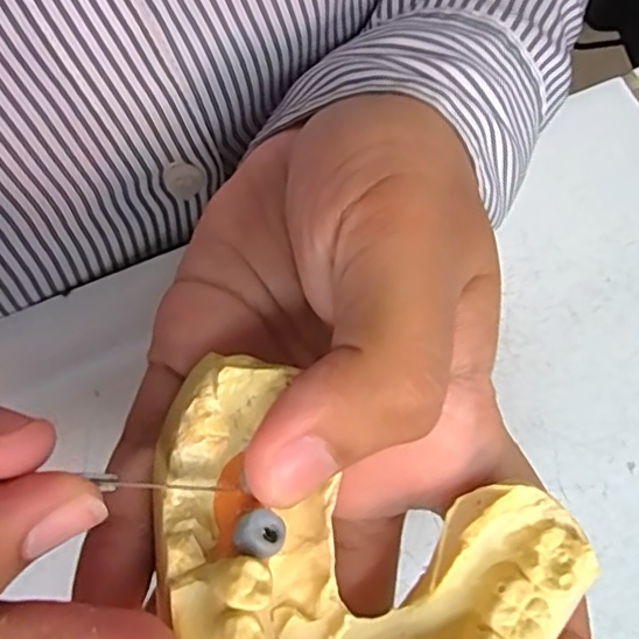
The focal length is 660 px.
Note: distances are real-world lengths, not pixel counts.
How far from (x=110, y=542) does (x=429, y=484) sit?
0.178 feet

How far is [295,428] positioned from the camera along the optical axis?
9.5 centimetres

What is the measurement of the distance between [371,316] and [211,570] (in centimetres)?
4.4

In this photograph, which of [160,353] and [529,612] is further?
[160,353]

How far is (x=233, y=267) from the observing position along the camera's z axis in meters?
0.14

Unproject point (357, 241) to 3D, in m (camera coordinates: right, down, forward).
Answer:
(0.006, -0.013, 0.106)

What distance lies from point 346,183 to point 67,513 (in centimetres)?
6.6

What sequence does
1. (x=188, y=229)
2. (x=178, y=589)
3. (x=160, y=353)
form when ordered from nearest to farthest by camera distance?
(x=178, y=589) < (x=160, y=353) < (x=188, y=229)

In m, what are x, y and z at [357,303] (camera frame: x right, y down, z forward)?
(0.006, -0.003, 0.102)

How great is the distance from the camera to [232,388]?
10.6 cm

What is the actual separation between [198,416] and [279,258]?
4.4cm

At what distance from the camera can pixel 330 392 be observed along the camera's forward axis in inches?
3.75

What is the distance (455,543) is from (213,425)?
0.04 metres

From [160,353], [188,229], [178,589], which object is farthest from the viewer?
[188,229]

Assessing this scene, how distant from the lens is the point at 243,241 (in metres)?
0.14

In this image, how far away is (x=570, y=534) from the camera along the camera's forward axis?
0.343 ft

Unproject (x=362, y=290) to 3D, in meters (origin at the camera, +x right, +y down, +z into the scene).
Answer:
(0.007, -0.005, 0.102)

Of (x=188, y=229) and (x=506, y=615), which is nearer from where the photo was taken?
(x=506, y=615)

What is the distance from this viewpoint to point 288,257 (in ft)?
0.46

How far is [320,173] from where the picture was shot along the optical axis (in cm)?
11.7

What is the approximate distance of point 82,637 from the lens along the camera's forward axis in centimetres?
8.6

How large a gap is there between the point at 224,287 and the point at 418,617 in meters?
0.07
